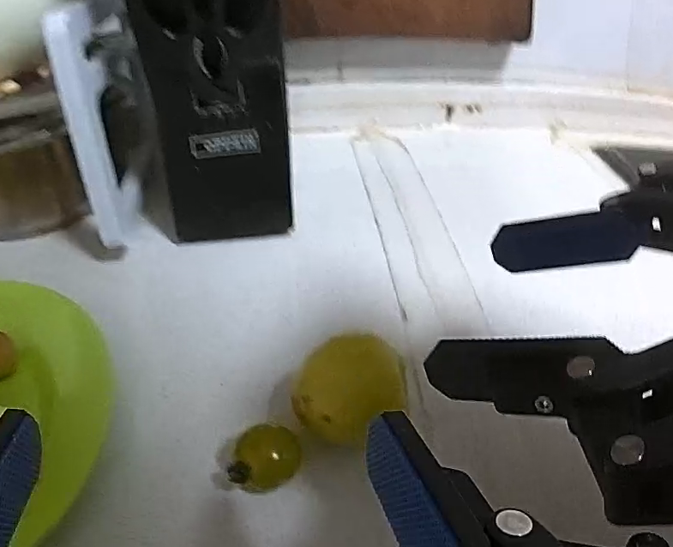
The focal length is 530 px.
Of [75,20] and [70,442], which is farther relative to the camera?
[75,20]

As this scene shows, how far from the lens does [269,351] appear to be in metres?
0.277

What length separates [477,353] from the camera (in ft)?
0.445

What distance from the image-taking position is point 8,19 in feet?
0.776

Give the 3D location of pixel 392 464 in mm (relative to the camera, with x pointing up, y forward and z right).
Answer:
(-39, 104, 13)

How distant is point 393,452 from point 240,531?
123 mm

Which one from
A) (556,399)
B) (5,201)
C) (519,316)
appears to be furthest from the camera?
(5,201)

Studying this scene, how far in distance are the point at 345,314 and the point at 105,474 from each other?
15.7cm

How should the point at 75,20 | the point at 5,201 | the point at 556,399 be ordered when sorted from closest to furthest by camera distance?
1. the point at 556,399
2. the point at 75,20
3. the point at 5,201

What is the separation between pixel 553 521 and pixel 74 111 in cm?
32.0

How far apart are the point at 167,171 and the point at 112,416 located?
6.47 inches

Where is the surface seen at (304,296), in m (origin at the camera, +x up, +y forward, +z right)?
(-0.013, 0.314, -0.019)

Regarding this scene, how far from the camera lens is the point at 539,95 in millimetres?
509

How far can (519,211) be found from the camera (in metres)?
0.394

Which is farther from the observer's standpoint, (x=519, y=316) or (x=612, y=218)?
(x=519, y=316)

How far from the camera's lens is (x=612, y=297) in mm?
317

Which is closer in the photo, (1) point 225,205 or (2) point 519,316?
(2) point 519,316

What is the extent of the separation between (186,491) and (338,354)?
8.8 centimetres

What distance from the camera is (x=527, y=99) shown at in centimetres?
51.1

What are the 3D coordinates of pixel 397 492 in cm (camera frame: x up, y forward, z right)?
(-4.4, 10.0, 1.4)

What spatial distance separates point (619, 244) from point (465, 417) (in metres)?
0.118

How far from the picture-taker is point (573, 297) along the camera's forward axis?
317 mm

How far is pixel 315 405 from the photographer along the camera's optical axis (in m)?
0.209
